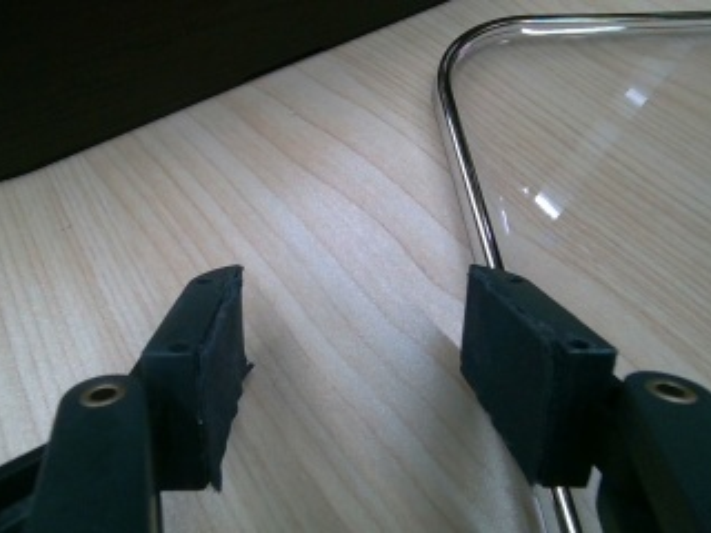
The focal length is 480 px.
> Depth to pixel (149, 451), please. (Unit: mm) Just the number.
50
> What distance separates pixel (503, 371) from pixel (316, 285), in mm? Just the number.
52
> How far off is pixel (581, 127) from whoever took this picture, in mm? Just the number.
153
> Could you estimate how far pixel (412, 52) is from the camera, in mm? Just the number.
169
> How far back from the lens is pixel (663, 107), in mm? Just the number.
160
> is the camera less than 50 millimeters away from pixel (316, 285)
no
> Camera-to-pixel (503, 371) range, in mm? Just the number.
79
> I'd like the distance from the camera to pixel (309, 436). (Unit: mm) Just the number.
99
